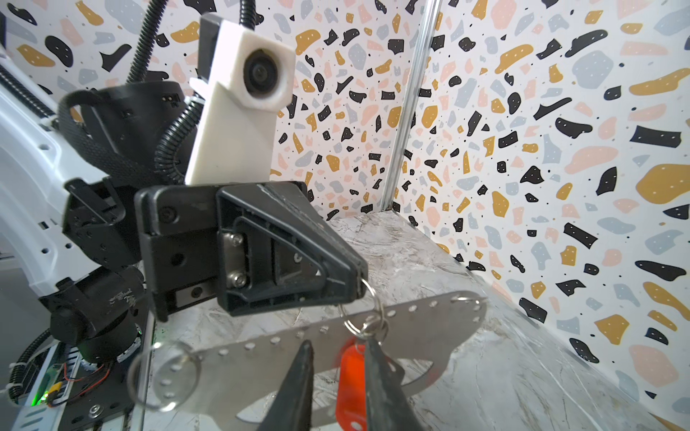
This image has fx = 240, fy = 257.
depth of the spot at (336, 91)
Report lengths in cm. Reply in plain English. In camera coordinates, the spot at (336, 91) has a depth of 69.8 cm.
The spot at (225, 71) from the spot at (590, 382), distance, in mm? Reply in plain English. distance from the spot at (225, 71) to the spot at (590, 382) is roughly 701 mm
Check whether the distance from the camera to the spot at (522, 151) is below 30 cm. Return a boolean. false
